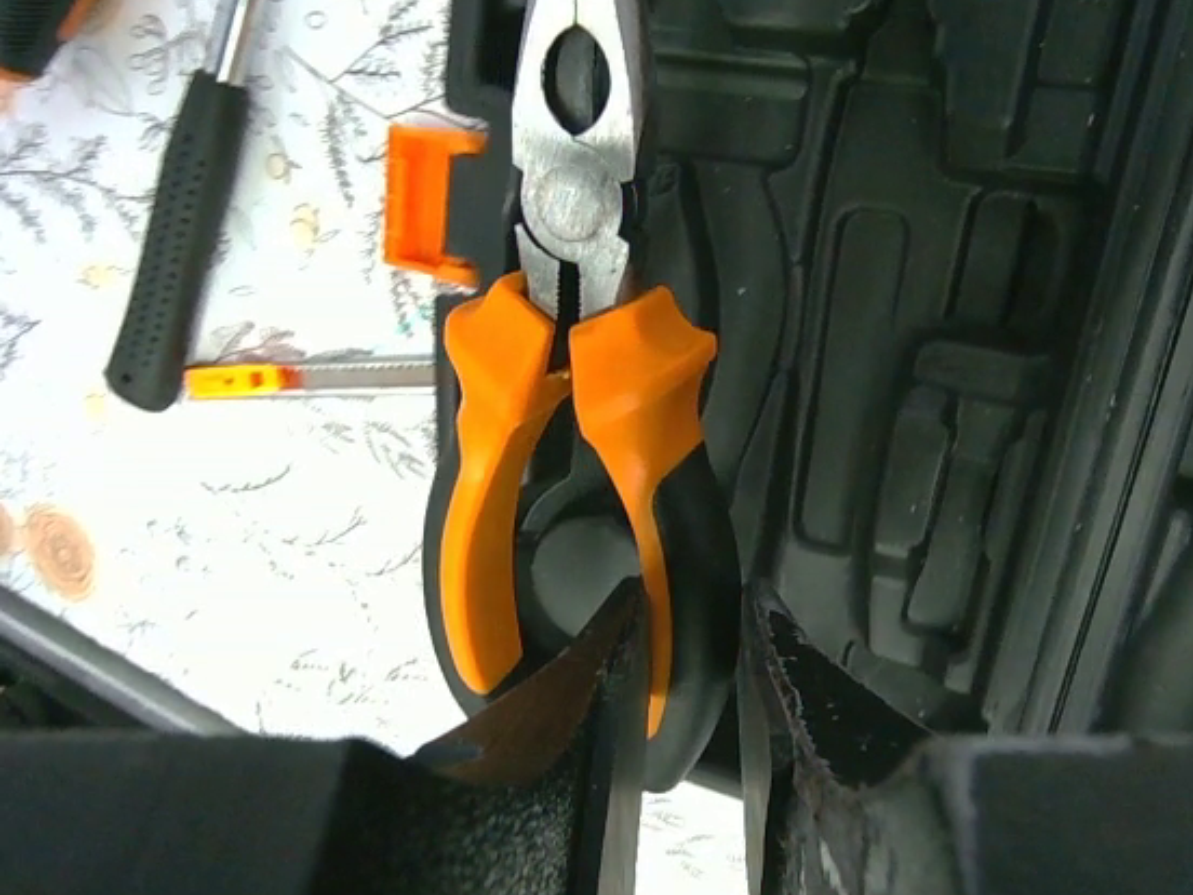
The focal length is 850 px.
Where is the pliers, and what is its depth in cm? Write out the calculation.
Pixel: (565, 329)
Edge pixels: (457, 376), (703, 376)
Size in pixels = 703 - 457 = 246 px
Physical size ≈ 3.7 cm
Distance from the camera = focal length × physical size / size in pixels = 850 × 3.7 / 246 = 12.8 cm
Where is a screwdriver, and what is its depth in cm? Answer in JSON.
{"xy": [199, 156], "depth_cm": 23.4}
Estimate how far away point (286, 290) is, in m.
0.253
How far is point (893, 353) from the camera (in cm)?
19.2
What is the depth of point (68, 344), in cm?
29.0
